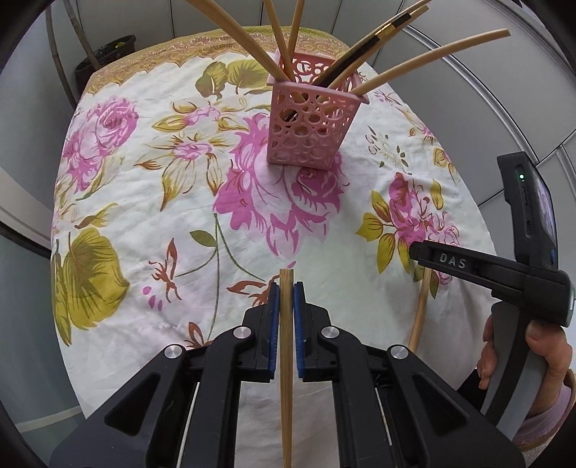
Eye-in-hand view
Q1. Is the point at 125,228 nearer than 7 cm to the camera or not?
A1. nope

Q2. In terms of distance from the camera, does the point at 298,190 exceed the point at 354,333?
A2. yep

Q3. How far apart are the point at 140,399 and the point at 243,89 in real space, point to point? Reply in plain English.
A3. Straight-line distance, the point at 140,399 to the point at 243,89: 33.9 cm.

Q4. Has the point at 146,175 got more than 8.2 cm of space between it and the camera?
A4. yep

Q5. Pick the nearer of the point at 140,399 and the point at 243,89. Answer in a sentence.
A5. When the point at 140,399 and the point at 243,89 are compared by distance to the camera, the closer is the point at 140,399.

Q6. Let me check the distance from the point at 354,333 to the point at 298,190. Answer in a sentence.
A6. Between the point at 354,333 and the point at 298,190, the distance is 14.5 cm.

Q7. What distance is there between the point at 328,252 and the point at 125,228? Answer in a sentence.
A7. The vector from the point at 328,252 to the point at 125,228 has a length of 19.9 cm.

